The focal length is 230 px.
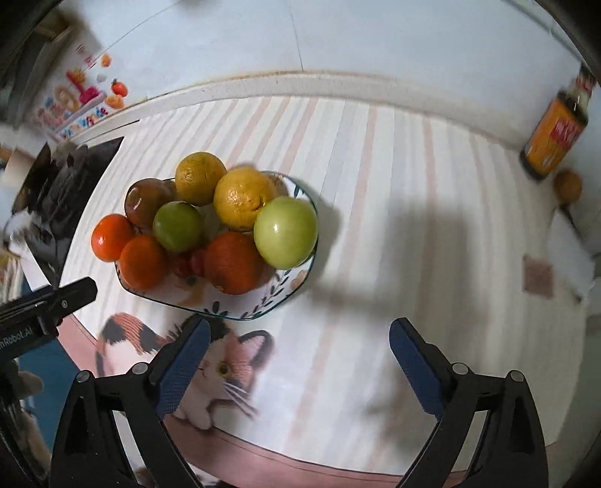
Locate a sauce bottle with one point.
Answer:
(552, 143)

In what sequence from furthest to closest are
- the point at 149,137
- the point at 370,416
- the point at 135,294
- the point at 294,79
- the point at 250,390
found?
1. the point at 149,137
2. the point at 294,79
3. the point at 135,294
4. the point at 250,390
5. the point at 370,416

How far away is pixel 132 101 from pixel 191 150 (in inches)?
12.74

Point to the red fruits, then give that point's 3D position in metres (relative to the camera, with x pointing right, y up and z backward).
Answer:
[190, 263], at (-0.113, -0.008, -0.224)

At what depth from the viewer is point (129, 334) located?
0.239 meters

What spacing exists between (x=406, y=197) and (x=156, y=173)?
0.381m

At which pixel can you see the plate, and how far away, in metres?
[263, 304], 0.204 metres

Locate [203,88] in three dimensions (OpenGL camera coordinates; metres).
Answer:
(-0.181, 0.315, -0.327)

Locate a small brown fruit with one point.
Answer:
(568, 186)

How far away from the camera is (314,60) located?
0.259m

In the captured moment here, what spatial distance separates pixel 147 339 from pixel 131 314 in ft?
0.153

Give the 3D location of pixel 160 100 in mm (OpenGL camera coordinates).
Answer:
(-305, 340, -359)

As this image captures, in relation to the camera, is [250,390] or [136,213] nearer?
[250,390]

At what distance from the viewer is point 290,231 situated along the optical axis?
0.176m

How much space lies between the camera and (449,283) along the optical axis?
203 millimetres

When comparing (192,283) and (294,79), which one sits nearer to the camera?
(192,283)

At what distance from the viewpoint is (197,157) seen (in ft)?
0.680

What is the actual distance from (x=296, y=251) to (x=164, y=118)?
1.519ft

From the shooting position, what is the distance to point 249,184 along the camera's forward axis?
7.72 inches

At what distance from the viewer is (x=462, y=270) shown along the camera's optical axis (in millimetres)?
204

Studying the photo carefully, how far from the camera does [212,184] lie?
21.4cm
